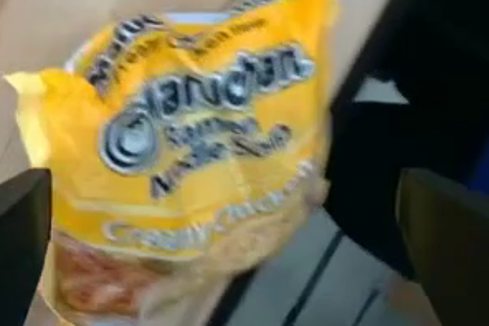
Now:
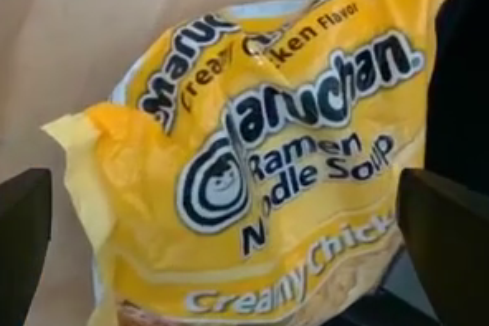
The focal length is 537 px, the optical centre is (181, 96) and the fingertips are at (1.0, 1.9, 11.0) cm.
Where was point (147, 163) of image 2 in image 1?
[81, 114]
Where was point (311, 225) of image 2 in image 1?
[218, 192]
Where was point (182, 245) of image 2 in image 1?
[101, 179]
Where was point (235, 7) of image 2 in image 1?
[172, 14]
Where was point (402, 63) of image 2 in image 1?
[295, 67]
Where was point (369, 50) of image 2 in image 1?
[271, 55]
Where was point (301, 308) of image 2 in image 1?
[203, 256]
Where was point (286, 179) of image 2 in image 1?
[197, 150]
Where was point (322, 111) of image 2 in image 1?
[226, 96]
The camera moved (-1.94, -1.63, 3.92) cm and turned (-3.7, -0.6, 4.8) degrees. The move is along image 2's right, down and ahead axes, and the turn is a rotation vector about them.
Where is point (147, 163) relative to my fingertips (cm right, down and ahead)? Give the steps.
Match in image 1: (81, 114)
Lens distortion: small
Corrected for the turn = (81, 114) rotated by (3.7, 0.6, -4.8) degrees = (87, 87)
Disparity in y = 87 - 163 = -76 px
Pixels from centre = 87 - 96 = -9 px
Depth = (focal length · move down - pixels from centre · move ahead) / disparity = (537 · (-1.63) - (-9) · 3.92) / (-76) = (-875.31 - (-35.28)) / (-76) = -840.03 / (-76) = 11.1 cm
Right of the camera = (x - centre x) · depth / focal length = (147 - 181) · 11.1 / 537 = -0.7 cm
Down from the camera = (y - centre y) · depth / focal length = (163 - 96) · 11.1 / 537 = 1.4 cm
Offset = (right, down, depth) - fingertips = (-0.7, 1.4, 11.1) - (1.0, 1.9, 11.0) = (-1.7, -0.5, 0.1) cm
Between the fingers? yes
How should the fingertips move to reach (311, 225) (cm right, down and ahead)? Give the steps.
Match in image 1: (218, 192)
Lens distortion: small
Corrected for the turn = (218, 192) rotated by (3.7, 0.6, -4.8) degrees = (230, 153)
Disparity in x = 230 - 311 = -81 px
Pixels from centre = 230 - 181 = 49 px
Depth = (focal length · move right - pixels from centre · move ahead) / disparity = (537 · (-1.94) - 49 · 3.92) / (-81) = (-1041.78 - 192.08) / (-81) = -1233.86 / (-81) = 15.2 cm
Right of the camera = (x - centre x) · depth / focal length = (311 - 181) · 15.2 / 537 = 3.7 cm
Down from the camera = (y - centre y) · depth / focal length = (225 - 96) · 15.2 / 537 = 3.7 cm
Offset = (right, down, depth) - fingertips = (3.7, 3.7, 15.2) - (1.0, 1.9, 11.0) = (2.7, 1.8, 4.2) cm
Between the fingers? no
